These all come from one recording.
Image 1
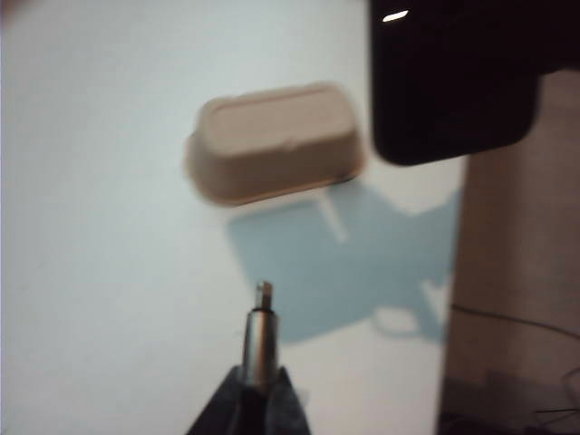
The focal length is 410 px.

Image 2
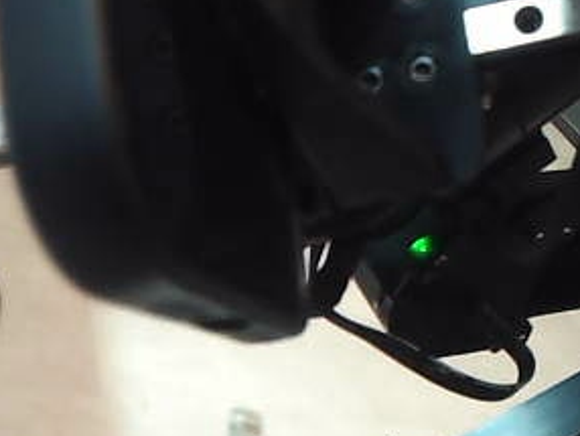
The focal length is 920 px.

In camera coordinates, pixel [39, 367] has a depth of 163.6 centimetres.
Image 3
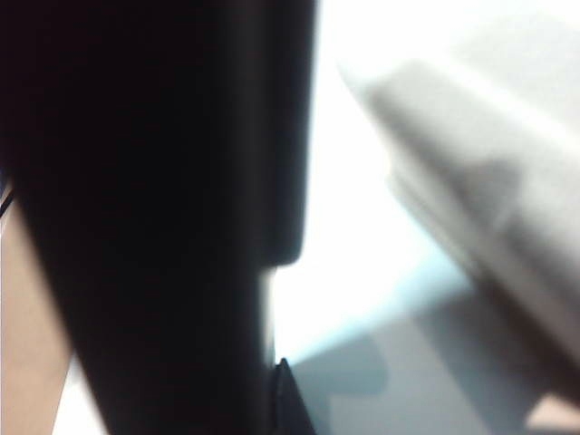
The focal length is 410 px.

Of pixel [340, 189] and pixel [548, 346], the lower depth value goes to pixel [548, 346].
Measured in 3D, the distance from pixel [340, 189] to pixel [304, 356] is 5.8 centimetres.
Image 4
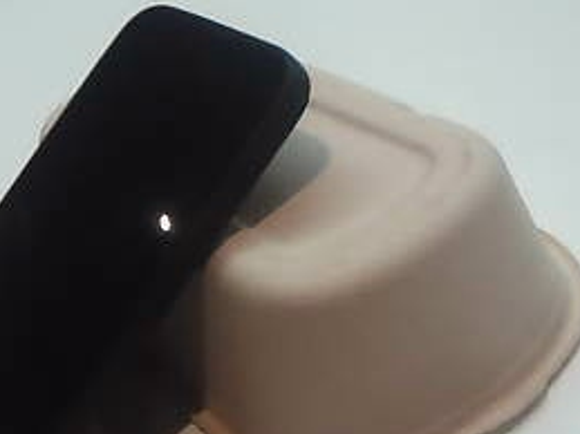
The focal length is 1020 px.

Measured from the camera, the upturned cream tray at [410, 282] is 24.3 centimetres away.
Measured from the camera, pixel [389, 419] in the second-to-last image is 11.1 centimetres away.
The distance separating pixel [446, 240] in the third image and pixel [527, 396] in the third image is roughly 4.2 centimetres.
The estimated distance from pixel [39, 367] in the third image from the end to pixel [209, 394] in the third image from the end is 32.5 centimetres.
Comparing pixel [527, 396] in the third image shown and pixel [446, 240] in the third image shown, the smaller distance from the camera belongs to pixel [527, 396] in the third image shown.
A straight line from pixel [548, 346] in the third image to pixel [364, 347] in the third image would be 4.9 centimetres long.
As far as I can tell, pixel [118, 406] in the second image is 164.0 centimetres from the camera.
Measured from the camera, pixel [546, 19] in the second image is 18.1 centimetres away.
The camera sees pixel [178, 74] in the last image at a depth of 27.8 centimetres.
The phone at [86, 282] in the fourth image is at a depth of 25.5 centimetres.
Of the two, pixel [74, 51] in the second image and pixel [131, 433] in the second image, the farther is pixel [131, 433] in the second image.
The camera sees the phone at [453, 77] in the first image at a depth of 16.9 centimetres.
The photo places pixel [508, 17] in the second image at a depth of 18.2 centimetres.
